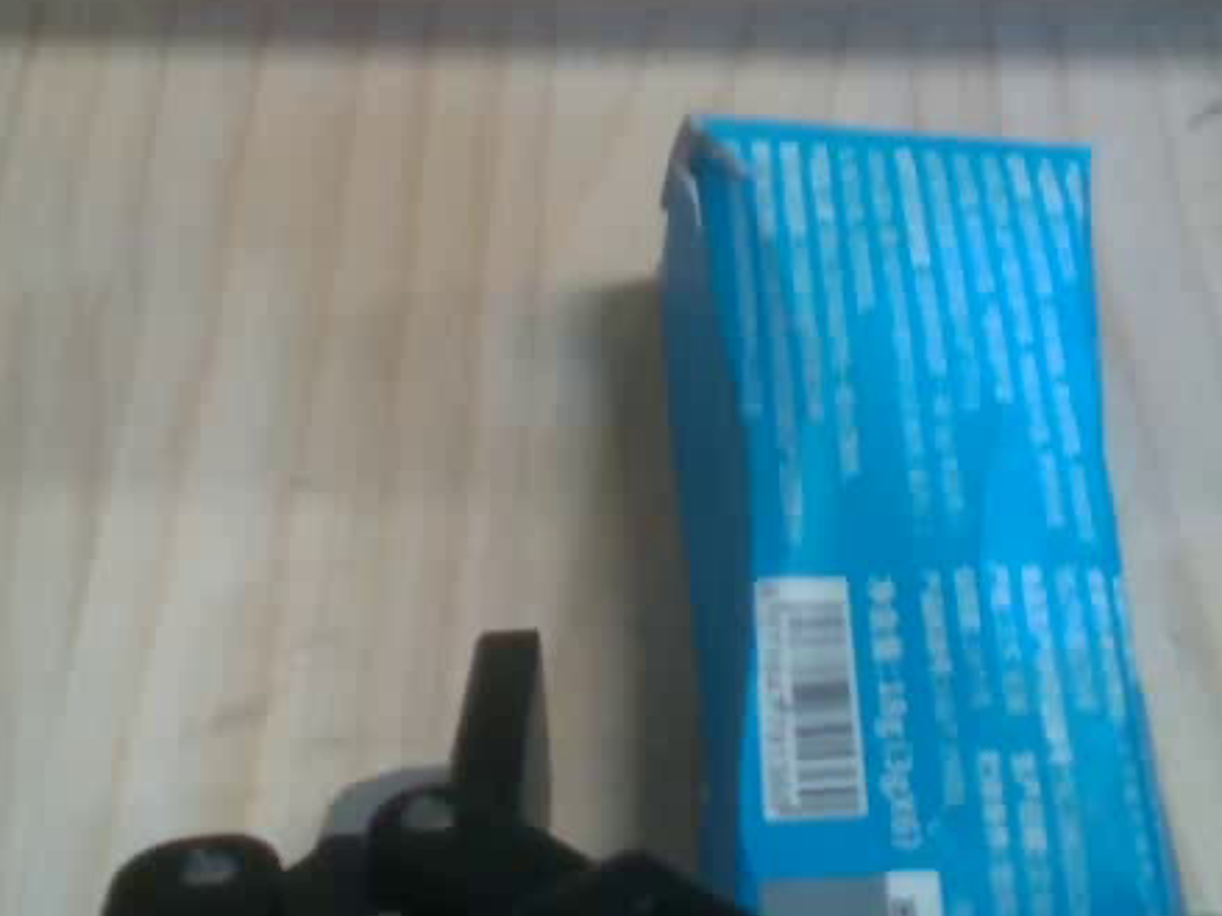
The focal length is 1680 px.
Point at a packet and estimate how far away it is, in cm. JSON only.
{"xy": [911, 524], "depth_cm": 19.8}
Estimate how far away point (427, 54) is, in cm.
29.4
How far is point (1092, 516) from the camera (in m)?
0.20
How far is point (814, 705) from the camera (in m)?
0.19
